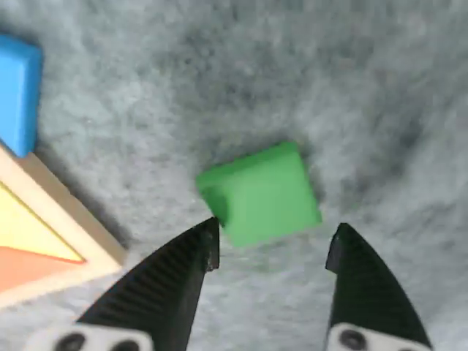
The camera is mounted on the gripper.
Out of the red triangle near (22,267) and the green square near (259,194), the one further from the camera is the red triangle.
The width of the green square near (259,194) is 3.6 cm.
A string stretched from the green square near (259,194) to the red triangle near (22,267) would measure 10.5 cm.
